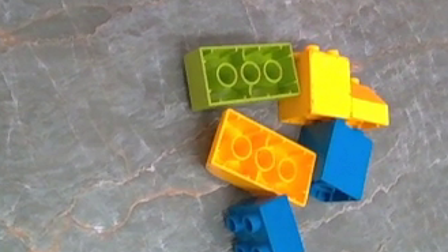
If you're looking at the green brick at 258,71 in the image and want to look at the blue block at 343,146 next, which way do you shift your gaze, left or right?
right
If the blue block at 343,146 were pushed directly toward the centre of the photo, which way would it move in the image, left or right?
left
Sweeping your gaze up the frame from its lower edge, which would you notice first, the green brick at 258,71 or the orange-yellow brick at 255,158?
the orange-yellow brick
